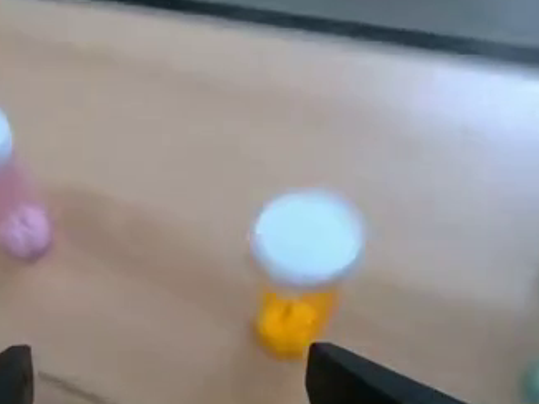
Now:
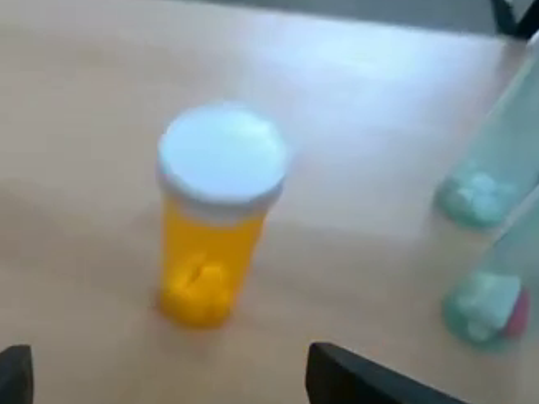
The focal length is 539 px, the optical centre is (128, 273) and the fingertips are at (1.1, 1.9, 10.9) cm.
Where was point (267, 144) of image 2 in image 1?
[345, 234]
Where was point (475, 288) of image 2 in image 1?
out of view
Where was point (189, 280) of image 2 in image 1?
[281, 316]
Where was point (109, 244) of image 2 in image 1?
[220, 274]
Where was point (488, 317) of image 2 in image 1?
out of view
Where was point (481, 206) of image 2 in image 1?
out of view
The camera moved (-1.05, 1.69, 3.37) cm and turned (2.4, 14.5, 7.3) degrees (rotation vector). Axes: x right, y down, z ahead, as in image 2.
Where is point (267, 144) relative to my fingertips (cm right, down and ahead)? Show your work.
Same point in image 1: (345, 234)
Lens distortion: small
Corrected for the turn = (345, 234) rotated by (-2.4, -14.5, -7.3) degrees = (193, 241)
Disparity in y = 241 − 144 = 97 px
Pixels from centre = 241 − 273 = -32 px
Depth = (focal length × move down − pixels from centre × move ahead) / disparity = (539 × 1.69 − (-32) × 3.37) / 97 = (910.91 − (-107.84)) / 97 = 1018.75 / 97 = 10.5 cm
Right of the camera = (x − centre x) × depth / focal length = (267 − 128) × 10.5 / 539 = 2.7 cm
Down from the camera = (y − centre y) × depth / focal length = (144 − 273) × 10.5 / 539 = -2.5 cm
Offset = (right, down, depth) − fingertips = (2.7, -2.5, 10.5) − (1.1, 1.9, 10.9) = (1.6, -4.4, -0.4) cm
Is that point where the fingertips would close? no
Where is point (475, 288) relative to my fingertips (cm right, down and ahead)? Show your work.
Same point in image 1: out of view, so can't triangulate
Estimated depth ≈ 15.1 cm
Right of the camera = (x − centre x) × depth / focal length = (475 − 128) × 15.1 / 539 = 9.7 cm
Down from the camera = (y − centre y) × depth / focal length = (288 − 273) × 15.1 / 539 = 0.4 cm
Offset = (right, down, depth) − fingertips = (9.7, 0.4, 15.1) − (1.1, 1.9, 10.9) = (8.6, -1.5, 4.2) cm
Is that point where the fingertips would close? no
